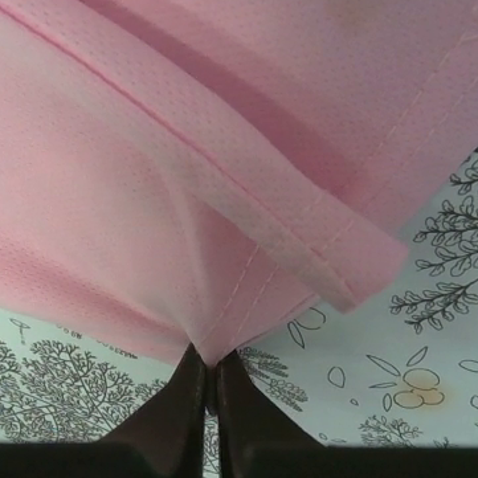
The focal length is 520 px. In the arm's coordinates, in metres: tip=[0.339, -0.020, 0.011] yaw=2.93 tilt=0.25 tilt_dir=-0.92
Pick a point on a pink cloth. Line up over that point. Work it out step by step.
Pink cloth: pixel (147, 156)
Where the gripper would land: (214, 347)
Error right in the image ≈ -0.011 m
Error up in the image ≈ 0.063 m
Image right, in the arm's axes = (cos(yaw), sin(yaw)) = (cos(2.93), sin(2.93)) = (-0.978, 0.210)
Image up, in the arm's axes = (-sin(yaw), cos(yaw)) = (-0.210, -0.978)
Move = error right × image right + error up × image up = -0.011 × (-0.978, 0.210) + 0.063 × (-0.210, -0.978) = (-0.002, -0.064) m
Target = tip + move = (0.339, -0.020) + (-0.002, -0.064) = (0.337, -0.084) m
Length of the move = √((-0.002)² + (-0.064)²) = 0.064 m
Lined up to begin with (within 0.02 m)? 0.064 ≥ 0.02, so no
